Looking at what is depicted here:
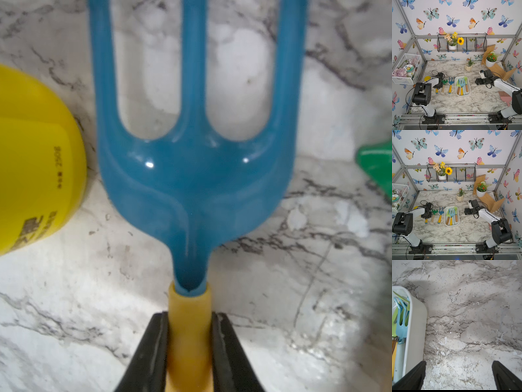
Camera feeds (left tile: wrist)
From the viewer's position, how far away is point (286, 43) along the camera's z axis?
7.5 cm

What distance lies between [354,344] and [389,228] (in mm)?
45

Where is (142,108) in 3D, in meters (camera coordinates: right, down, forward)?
(-0.023, -0.035, 0.093)

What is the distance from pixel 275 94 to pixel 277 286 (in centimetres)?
7.0

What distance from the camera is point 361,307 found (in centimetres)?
8.5

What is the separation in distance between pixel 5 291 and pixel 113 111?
138 millimetres

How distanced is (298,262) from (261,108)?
0.186ft

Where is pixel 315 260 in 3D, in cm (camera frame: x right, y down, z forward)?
(4.6, 2.3, 8.6)

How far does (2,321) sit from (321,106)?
22.0cm

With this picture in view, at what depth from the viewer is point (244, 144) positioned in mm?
81

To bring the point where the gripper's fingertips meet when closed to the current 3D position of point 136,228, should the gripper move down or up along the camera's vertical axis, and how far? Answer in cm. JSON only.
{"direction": "up", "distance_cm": 3.7}

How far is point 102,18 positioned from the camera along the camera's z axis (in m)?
0.090

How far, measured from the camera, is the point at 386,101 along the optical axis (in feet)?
0.237

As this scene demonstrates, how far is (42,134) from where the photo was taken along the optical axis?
76 millimetres

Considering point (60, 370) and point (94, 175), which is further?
point (60, 370)

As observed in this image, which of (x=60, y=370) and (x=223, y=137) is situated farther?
(x=60, y=370)

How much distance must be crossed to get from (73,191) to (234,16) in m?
0.089

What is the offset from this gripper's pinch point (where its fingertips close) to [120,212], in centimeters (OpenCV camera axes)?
(-3.0, -4.4, 0.4)

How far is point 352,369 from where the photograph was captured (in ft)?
0.293

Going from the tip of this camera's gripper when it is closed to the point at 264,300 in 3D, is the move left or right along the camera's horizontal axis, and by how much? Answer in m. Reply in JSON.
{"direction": "right", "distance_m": 0.033}

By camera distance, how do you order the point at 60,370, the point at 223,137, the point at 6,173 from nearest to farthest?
the point at 6,173 < the point at 223,137 < the point at 60,370

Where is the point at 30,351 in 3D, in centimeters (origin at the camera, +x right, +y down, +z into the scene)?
(-11.3, 9.9, 14.3)

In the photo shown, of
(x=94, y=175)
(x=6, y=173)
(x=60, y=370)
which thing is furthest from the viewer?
(x=60, y=370)

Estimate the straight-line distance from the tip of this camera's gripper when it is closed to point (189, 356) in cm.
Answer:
1.4

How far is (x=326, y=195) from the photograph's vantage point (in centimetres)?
8.1

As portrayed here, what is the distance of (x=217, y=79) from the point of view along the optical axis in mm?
84
